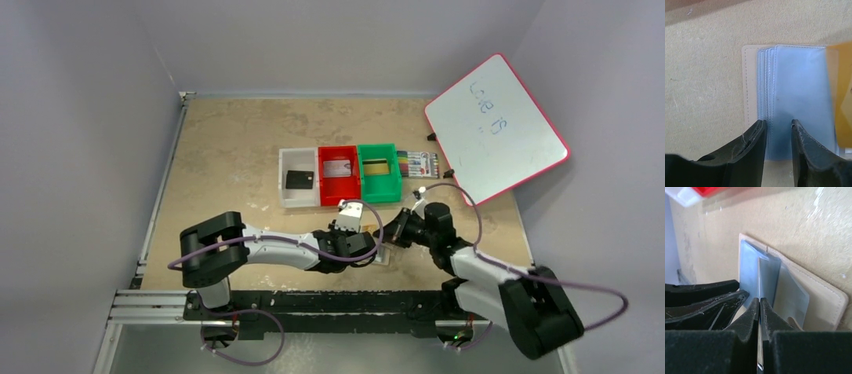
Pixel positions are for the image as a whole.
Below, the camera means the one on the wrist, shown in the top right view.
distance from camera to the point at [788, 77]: 15 cm
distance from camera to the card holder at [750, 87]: 16 cm
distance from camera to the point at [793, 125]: 13 cm
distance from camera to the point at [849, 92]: 13 cm
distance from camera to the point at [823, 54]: 14 cm
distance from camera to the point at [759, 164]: 11 cm
